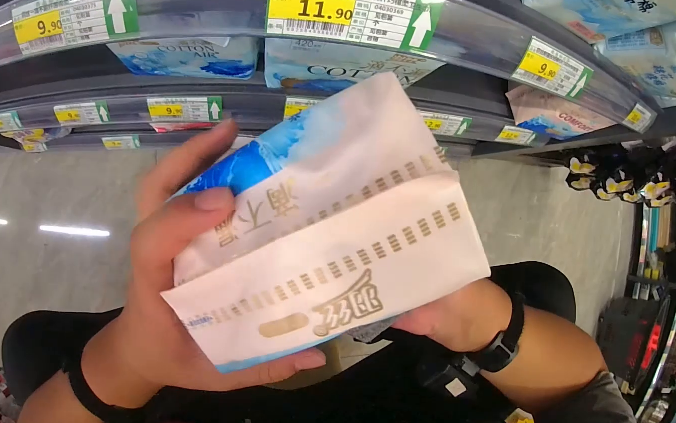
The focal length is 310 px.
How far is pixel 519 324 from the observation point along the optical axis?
0.735ft

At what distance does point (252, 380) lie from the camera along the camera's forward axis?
15.0 cm

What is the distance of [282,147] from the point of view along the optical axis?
106 mm

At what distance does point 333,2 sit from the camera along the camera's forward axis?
0.13 metres

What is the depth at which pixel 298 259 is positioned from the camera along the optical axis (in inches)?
3.77

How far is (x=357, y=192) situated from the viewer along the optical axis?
9.3 cm

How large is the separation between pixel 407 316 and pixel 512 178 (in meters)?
0.86

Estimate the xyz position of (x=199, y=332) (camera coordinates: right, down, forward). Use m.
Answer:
(-0.056, 0.051, 0.111)

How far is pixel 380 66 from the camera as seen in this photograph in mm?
244

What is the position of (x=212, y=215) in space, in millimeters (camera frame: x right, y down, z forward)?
(-44, 2, 101)

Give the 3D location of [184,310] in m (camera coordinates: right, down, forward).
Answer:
(-0.061, 0.041, 0.109)

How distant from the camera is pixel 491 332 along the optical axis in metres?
0.22

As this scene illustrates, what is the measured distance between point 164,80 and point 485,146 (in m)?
0.68

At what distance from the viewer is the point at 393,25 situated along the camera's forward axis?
5.65 inches
